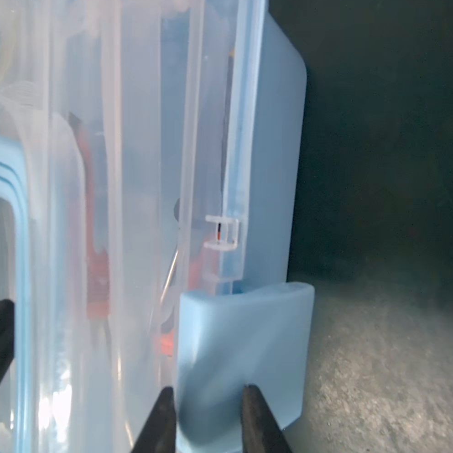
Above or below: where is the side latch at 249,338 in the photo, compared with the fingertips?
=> The side latch at 249,338 appears above the fingertips in the photo.
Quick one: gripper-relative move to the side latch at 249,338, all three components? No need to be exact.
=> 2 cm right, 2 cm up and 1 cm forward to get there.
